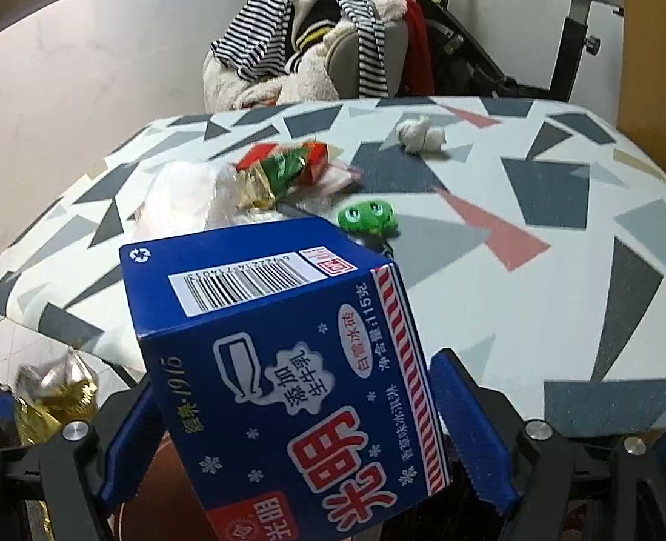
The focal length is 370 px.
### If you measured from the camera, would the surface at (494, 489) or the surface at (34, 269) be closer?
The surface at (494, 489)

### If you measured from the camera, would the surface at (26, 464) or the surface at (309, 112) be closer?
The surface at (26, 464)

### If you measured from the camera, would the surface at (159, 380) or the surface at (189, 2) be closer?
The surface at (159, 380)

### What depth would a depth sensor at the camera report for the surface at (516, 427)? [inches]
2.9 in

